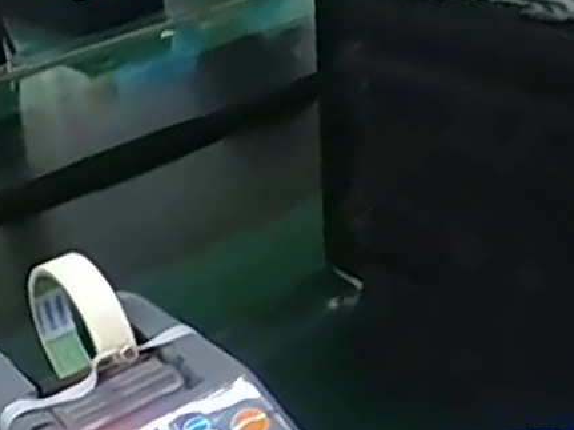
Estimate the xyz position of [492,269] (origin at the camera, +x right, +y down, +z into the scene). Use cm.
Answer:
(11.7, 3.2, 57.6)

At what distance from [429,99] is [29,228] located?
3.006 ft

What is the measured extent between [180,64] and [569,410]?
4.752 ft

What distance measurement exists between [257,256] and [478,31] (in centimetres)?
41.8

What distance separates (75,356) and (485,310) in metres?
0.250

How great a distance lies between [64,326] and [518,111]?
10.36 inches

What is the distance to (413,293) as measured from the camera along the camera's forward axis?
2.081 feet

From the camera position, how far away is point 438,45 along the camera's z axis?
20.23 inches

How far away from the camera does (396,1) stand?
0.538 meters

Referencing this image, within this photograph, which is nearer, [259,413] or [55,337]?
[259,413]

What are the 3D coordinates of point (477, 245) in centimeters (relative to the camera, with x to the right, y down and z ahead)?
(10.8, 1.8, 57.1)

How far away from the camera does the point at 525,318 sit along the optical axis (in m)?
0.589

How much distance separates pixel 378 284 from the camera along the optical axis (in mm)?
651

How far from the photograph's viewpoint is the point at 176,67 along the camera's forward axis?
1.957 metres

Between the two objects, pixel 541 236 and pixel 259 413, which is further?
pixel 541 236

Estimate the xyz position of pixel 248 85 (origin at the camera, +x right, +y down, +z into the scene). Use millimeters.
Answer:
(-80, -256, 1944)

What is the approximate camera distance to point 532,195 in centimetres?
51.8

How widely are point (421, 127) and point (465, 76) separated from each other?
4.5 cm

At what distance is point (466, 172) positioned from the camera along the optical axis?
537 mm

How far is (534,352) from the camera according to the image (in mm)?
604
